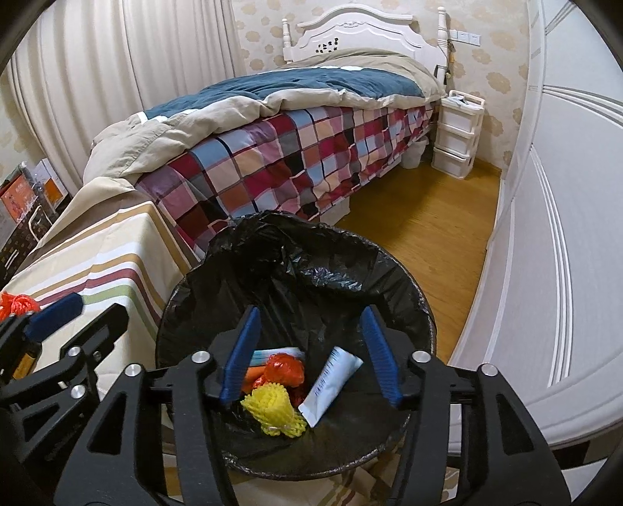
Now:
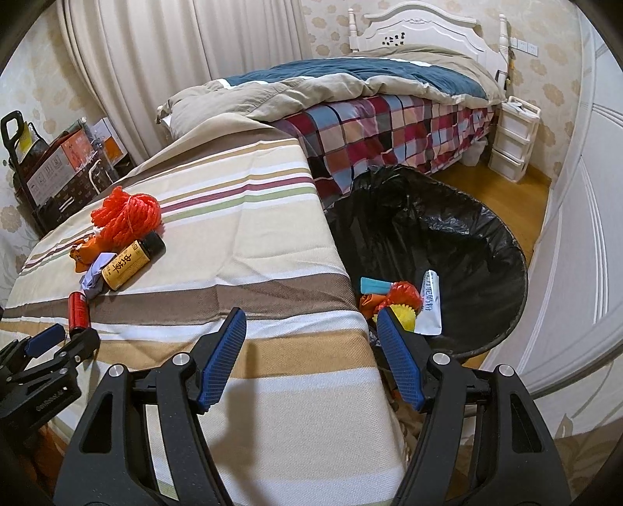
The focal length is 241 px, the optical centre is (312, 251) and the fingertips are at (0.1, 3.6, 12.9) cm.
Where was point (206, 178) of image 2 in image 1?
[75, 262]
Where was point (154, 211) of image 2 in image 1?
[29, 312]
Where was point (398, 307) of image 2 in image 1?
[271, 387]
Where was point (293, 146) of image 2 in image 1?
[140, 215]
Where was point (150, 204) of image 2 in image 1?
[27, 306]
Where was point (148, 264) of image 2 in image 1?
[33, 366]
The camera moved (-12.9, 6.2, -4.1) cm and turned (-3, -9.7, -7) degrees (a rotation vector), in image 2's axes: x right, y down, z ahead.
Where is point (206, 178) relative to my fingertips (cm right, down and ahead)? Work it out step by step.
In image 1: (75, 262)
Lens distortion: too large to triangulate
Depth ≈ 27.1 cm
Right of the camera ≈ -13.2 cm
Down from the camera ≈ -9.1 cm
Offset = (right, down, depth) − fingertips = (-13.2, -9.1, 27.1) − (0.1, 3.6, 12.9) = (-13.3, -12.7, 14.2) cm
Between the fingers? no
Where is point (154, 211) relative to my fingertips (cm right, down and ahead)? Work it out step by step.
In image 1: (29, 312)
Lens distortion: too large to triangulate
Depth ≈ 19.7 cm
Right of the camera ≈ -15.5 cm
Down from the camera ≈ -3.9 cm
Offset = (right, down, depth) − fingertips = (-15.5, -3.9, 19.7) − (0.1, 3.6, 12.9) = (-15.6, -7.5, 6.8) cm
Between the fingers? no
